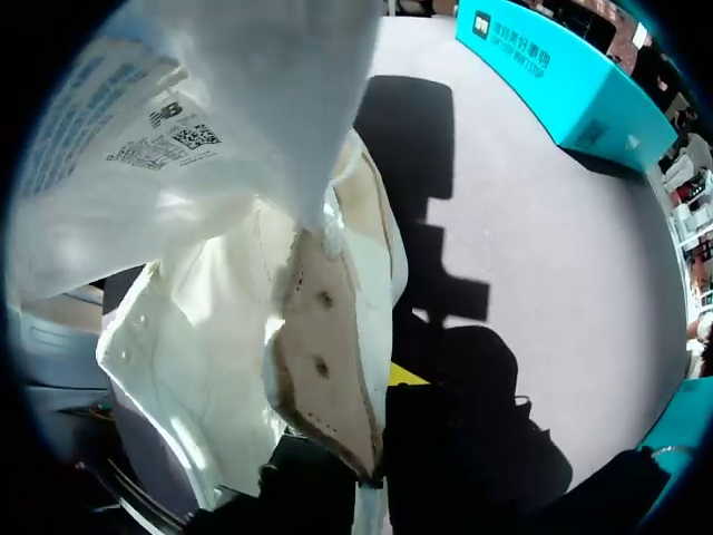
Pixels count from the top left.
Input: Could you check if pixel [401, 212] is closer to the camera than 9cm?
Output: No.
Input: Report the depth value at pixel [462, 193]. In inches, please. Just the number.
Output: 6.5
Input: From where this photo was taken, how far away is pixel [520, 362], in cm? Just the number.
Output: 13.1
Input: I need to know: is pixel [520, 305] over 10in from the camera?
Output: No.
